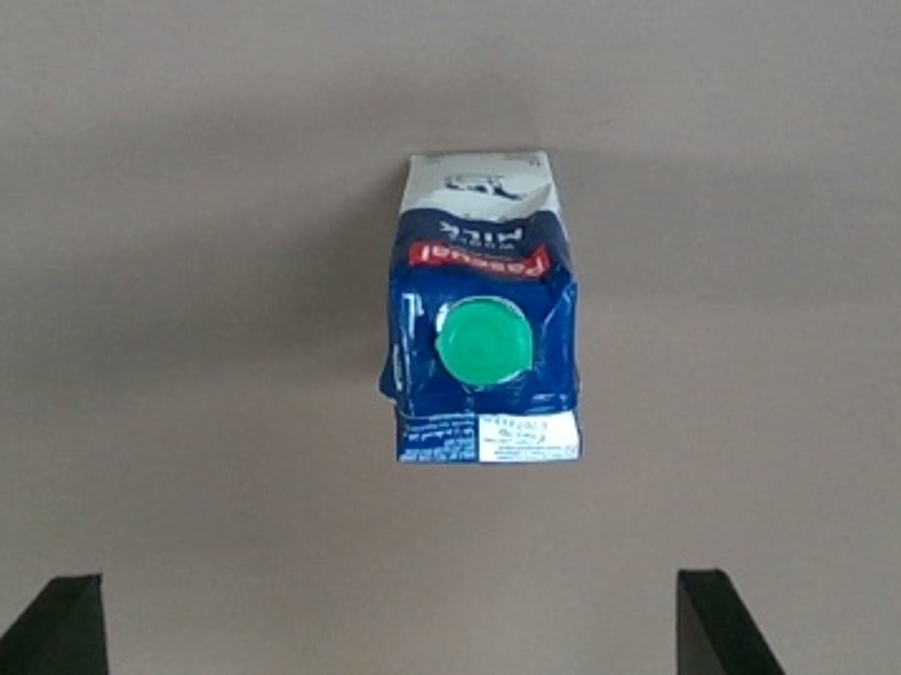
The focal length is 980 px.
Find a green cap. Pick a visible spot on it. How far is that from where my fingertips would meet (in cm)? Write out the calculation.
Where the fingertips would meet: pixel (391, 588), depth ≈ 16.4 cm
Green cap: pixel (485, 332), depth ≈ 34.4 cm
Forward = object depth − fingertip depth = 34.4 − 16.4 = 18.0 cm
Right of the fingertips ≈ 2.2 cm
Down from the fingertips ≈ -2.5 cm
Distance = √(forward² + right² + down²) = √(18.0² + 2.2² + (-2.5)²) = 18.3 cm
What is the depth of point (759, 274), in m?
0.551
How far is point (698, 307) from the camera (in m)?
0.556
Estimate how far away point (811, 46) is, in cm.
51.8
